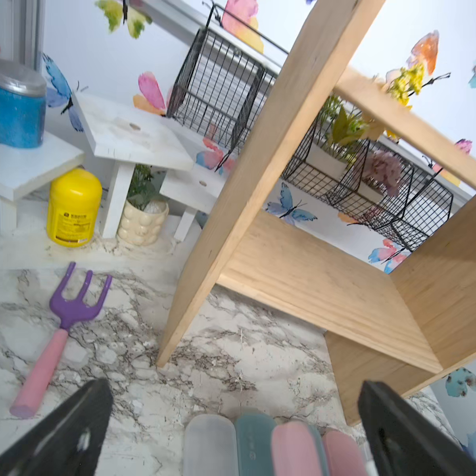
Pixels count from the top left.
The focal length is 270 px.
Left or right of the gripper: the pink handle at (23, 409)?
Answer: Left.
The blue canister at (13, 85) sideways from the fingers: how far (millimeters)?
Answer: 269 millimeters left.
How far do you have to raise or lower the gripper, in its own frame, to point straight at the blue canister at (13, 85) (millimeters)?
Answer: 102 millimeters up.
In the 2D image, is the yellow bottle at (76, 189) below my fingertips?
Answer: No.
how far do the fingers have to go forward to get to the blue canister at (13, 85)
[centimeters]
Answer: 30.8 centimeters.
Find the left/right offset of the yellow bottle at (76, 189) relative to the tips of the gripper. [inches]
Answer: 9.7 inches left.
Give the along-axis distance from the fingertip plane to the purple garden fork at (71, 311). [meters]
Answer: 0.257 meters.
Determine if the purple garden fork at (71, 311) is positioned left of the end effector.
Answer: Yes.
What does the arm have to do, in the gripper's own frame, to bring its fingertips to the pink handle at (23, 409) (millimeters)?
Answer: 239 millimeters left / 205 millimeters down / 127 millimeters forward.
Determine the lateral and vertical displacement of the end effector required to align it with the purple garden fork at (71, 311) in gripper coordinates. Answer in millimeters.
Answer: 250 millimeters left / 184 millimeters down.
